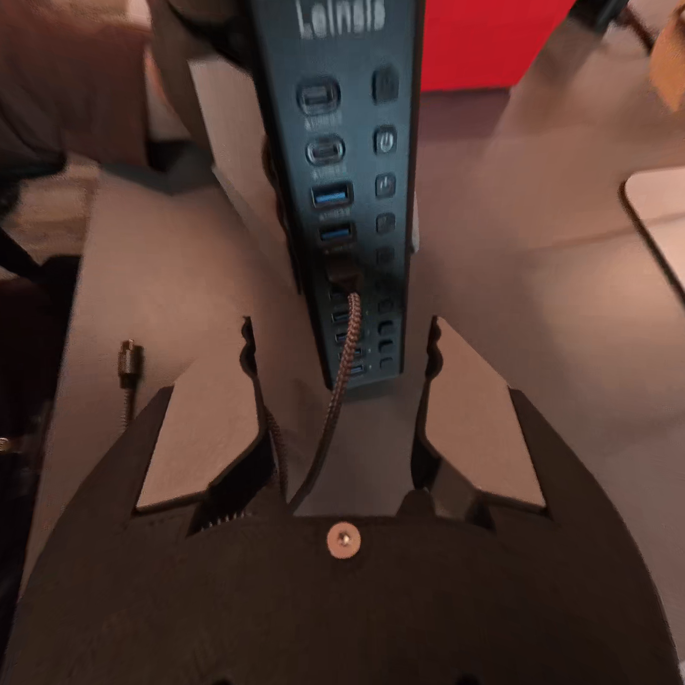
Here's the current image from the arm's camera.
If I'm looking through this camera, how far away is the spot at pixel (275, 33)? I'd estimate 69 mm.
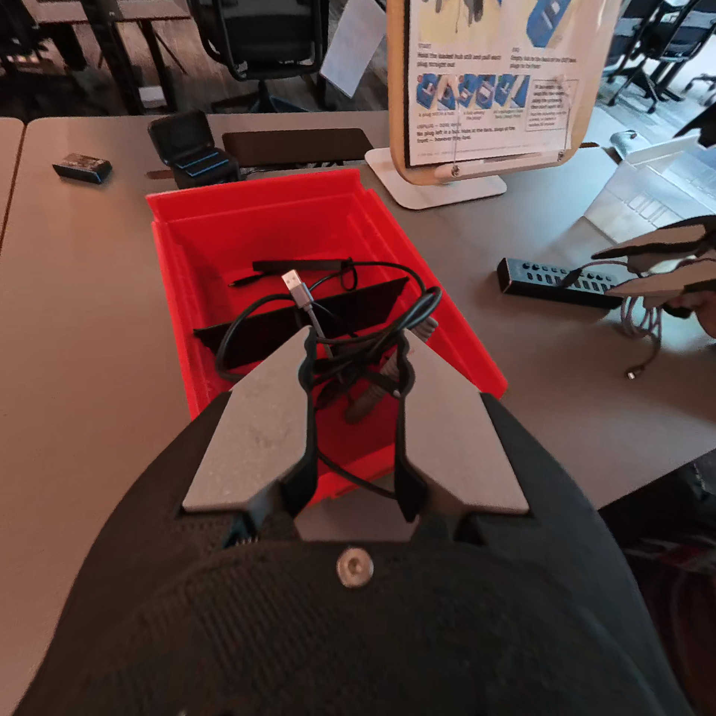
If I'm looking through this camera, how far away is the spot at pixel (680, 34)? I'd estimate 2458 mm.
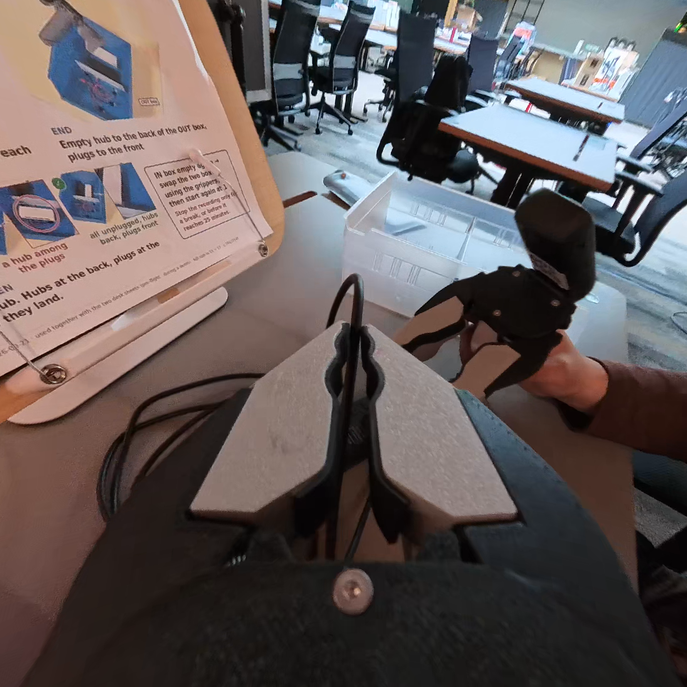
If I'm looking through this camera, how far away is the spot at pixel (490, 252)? I'd estimate 528 mm.
